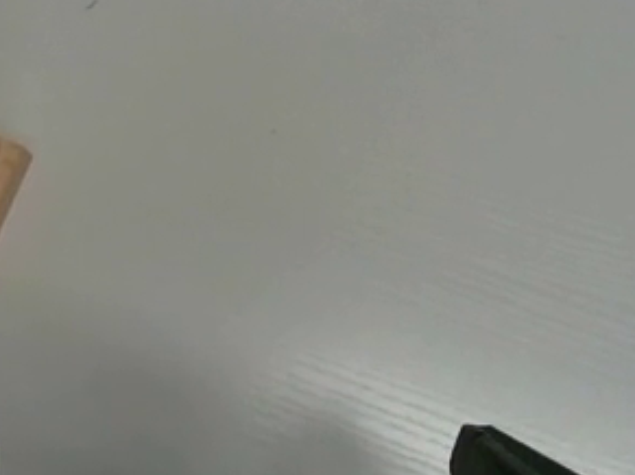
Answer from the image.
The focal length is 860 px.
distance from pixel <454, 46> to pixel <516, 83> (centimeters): 3
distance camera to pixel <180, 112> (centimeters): 37
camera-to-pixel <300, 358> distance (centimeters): 35
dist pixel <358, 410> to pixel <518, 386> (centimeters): 6
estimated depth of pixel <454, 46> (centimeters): 38
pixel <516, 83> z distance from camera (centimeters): 38
